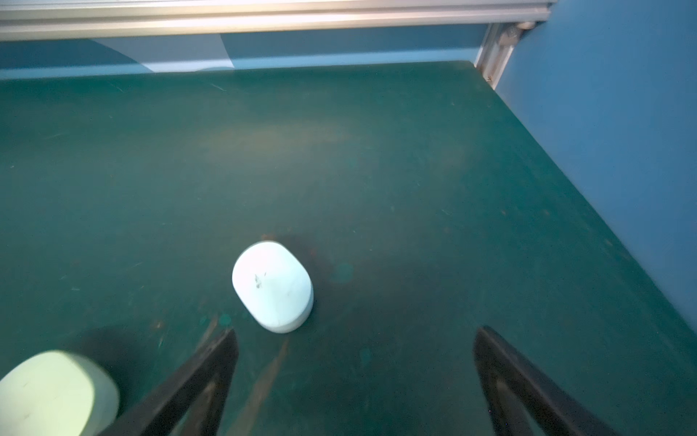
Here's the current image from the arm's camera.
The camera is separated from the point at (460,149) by two hundred seventy-seven millimetres.
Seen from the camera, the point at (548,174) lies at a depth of two hundred fifty-seven millimetres.
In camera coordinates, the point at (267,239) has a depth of two hundred six millimetres.
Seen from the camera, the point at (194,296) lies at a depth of one hundred seventy-eight millimetres.
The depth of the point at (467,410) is one hundred forty-two millimetres.
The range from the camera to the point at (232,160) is two hundred sixty-one millimetres.
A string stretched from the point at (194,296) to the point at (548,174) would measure three hundred forty-four millimetres.
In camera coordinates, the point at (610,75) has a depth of two hundred twenty-one millimetres.
